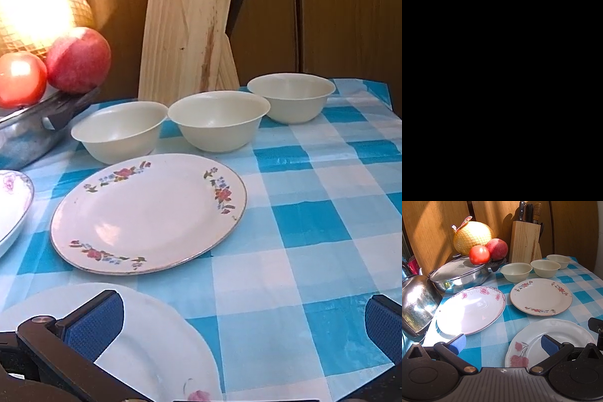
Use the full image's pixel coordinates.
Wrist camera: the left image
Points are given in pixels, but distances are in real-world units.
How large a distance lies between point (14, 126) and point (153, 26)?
22.6cm

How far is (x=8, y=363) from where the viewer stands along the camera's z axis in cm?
8.0

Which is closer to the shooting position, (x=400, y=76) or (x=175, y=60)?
(x=175, y=60)

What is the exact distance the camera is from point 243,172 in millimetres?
384

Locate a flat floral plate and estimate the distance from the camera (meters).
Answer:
(146,213), 0.335 meters

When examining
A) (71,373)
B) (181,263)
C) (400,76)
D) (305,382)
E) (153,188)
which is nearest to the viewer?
(71,373)

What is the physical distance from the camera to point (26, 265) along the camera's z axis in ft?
0.99

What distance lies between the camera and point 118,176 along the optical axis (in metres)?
0.38

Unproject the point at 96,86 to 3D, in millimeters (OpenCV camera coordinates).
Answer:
(-135, -143, 446)

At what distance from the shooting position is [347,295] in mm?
236

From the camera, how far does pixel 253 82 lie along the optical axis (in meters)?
0.50

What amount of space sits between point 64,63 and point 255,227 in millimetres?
292

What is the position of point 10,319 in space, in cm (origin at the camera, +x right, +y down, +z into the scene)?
(-13.5, 8.0, 22.8)

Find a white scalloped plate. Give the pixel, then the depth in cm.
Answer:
(151, 344), 20.9 cm

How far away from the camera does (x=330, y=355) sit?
0.658 feet

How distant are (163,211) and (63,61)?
0.23m

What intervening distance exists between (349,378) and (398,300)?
73 millimetres

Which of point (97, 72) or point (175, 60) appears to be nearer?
point (97, 72)

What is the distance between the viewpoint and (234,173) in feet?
1.15
